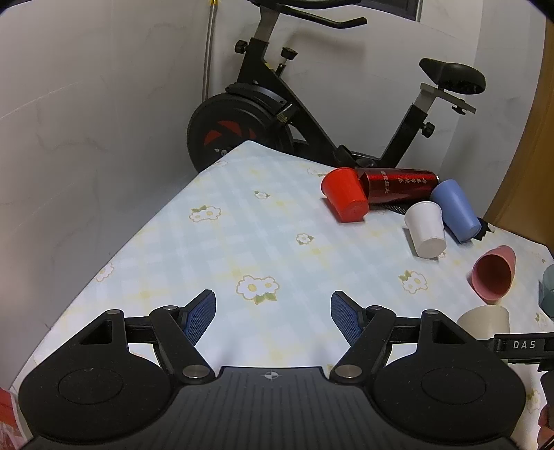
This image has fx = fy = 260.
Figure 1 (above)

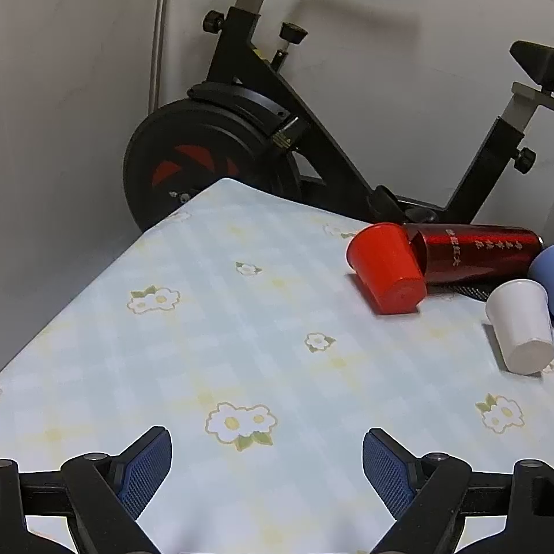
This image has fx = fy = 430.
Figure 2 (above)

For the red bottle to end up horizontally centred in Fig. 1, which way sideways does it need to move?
left
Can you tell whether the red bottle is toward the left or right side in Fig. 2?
right
